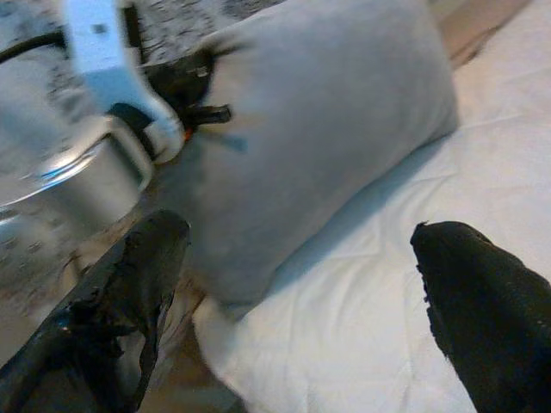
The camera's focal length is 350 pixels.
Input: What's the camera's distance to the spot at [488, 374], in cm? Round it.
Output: 7
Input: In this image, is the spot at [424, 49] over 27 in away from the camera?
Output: no
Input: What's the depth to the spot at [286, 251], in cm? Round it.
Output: 35
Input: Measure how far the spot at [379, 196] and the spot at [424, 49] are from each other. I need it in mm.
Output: 163
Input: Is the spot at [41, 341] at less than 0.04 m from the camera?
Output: no
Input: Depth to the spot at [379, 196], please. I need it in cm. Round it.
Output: 41
